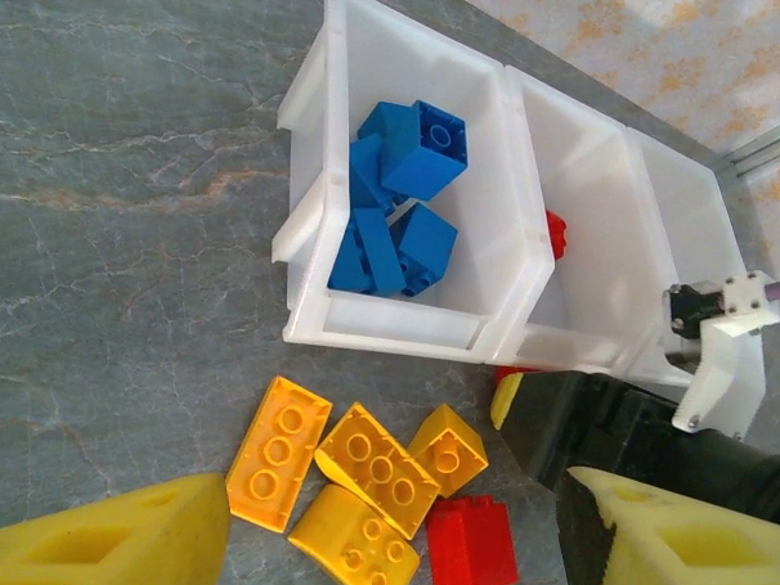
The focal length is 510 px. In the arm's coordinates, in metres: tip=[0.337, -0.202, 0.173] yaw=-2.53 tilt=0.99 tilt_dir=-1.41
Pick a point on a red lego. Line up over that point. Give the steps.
Red lego: pixel (469, 527)
Going straight down, the gripper lands at: (192, 512)
Gap right in the picture ~ 0.127 m
Gap up in the picture ~ -0.006 m
Picture right, in the arm's axes = (cos(yaw), sin(yaw)) = (cos(-2.53), sin(-2.53)) = (-0.819, -0.574)
Picture up, in the arm's axes = (-sin(yaw), cos(yaw)) = (0.574, -0.819)
Move = gap right * picture right + gap up * picture up = 0.127 * (-0.819, -0.574) + (-0.006) * (0.574, -0.819) = (-0.107, -0.068) m
Goal = tip + move = (0.337, -0.202) + (-0.107, -0.068) = (0.230, -0.270) m
Length of the move = sqrt((-0.107)**2 + (-0.068)**2) = 0.127 m
Lined up before the move (within 0.02 m)? 0.127 >= 0.02, so no
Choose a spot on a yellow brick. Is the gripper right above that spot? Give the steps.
Yellow brick: pixel (340, 532)
Going straight down, the gripper lands at: (192, 512)
Gap right in the picture ~ 0.063 m
Gap up in the picture ~ -0.008 m
Picture right, in the arm's axes = (cos(yaw), sin(yaw)) = (cos(-2.53), sin(-2.53)) = (-0.819, -0.574)
Picture up, in the arm's axes = (-sin(yaw), cos(yaw)) = (0.574, -0.819)
Move = gap right * picture right + gap up * picture up = 0.063 * (-0.819, -0.574) + (-0.008) * (0.574, -0.819) = (-0.056, -0.030) m
Goal = tip + move = (0.337, -0.202) + (-0.056, -0.030) = (0.281, -0.232) m
Length of the move = sqrt((-0.056)**2 + (-0.030)**2) = 0.064 m
Lined up (within 0.02 m)? 0.064 >= 0.02, so no
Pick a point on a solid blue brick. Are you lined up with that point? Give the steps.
Solid blue brick: pixel (425, 144)
Going straight down, the gripper lands at: (192, 512)
Gap right in the picture ~ 0.076 m
Gap up in the picture ~ 0.178 m
Picture right, in the arm's axes = (cos(yaw), sin(yaw)) = (cos(-2.53), sin(-2.53)) = (-0.819, -0.574)
Picture up, in the arm's axes = (-sin(yaw), cos(yaw)) = (0.574, -0.819)
Move = gap right * picture right + gap up * picture up = 0.076 * (-0.819, -0.574) + 0.178 * (0.574, -0.819) = (0.040, -0.189) m
Goal = tip + move = (0.337, -0.202) + (0.040, -0.189) = (0.377, -0.391) m
Length of the move = sqrt(0.040**2 + (-0.189)**2) = 0.193 m
Lined up (within 0.02 m)? 0.193 >= 0.02, so no
